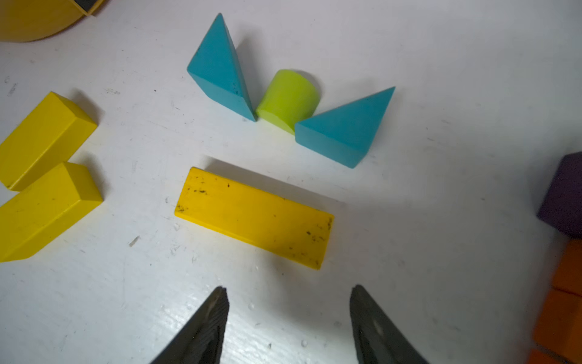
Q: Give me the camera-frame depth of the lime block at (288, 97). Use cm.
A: About 12.6 cm.
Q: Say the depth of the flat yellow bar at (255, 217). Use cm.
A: About 11.7 cm.
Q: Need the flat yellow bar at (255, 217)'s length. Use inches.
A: About 3.5 in.
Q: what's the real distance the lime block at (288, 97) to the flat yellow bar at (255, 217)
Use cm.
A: About 7.0 cm.
